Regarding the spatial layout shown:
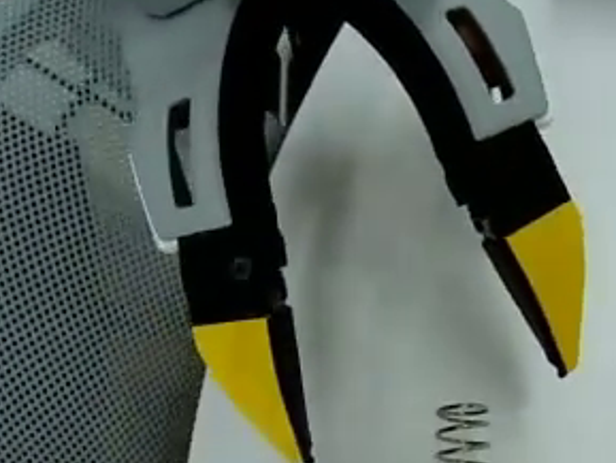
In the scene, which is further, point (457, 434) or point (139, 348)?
point (139, 348)

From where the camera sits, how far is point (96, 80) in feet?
0.722

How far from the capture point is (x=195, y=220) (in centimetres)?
10.5

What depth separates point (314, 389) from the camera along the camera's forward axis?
17.8 cm

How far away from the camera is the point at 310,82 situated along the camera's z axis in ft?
0.923

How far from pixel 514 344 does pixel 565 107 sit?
0.140m

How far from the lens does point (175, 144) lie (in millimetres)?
107

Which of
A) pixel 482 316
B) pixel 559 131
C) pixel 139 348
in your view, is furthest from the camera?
pixel 139 348

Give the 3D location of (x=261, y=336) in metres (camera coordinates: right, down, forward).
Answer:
(-0.012, 0.024, 0.107)

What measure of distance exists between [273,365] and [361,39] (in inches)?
9.69

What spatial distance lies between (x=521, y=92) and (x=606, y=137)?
0.146 meters

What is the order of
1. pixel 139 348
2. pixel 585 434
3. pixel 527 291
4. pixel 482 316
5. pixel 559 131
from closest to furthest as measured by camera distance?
pixel 527 291 → pixel 585 434 → pixel 482 316 → pixel 559 131 → pixel 139 348

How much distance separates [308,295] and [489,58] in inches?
5.16

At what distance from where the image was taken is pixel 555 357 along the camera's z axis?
10.5 cm

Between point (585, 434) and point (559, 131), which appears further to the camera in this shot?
point (559, 131)

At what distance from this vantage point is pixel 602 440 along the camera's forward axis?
0.130 meters

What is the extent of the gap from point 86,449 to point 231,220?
179 millimetres

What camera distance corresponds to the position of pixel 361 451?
0.522 feet

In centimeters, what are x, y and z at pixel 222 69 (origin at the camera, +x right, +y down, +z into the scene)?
(-2.1, -3.7, 9.9)

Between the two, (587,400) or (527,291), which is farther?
(587,400)

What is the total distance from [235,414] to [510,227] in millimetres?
142

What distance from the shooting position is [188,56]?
0.327 ft

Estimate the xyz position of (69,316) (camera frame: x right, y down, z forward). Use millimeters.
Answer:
(-126, 34, 208)
